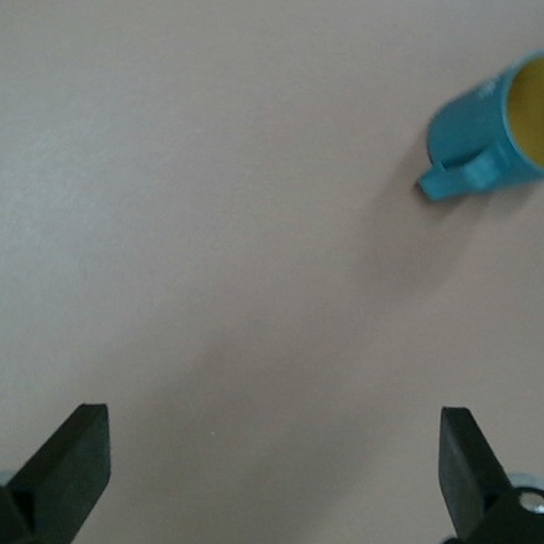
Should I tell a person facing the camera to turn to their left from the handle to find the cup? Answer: Yes.
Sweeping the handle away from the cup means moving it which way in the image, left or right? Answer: Left.
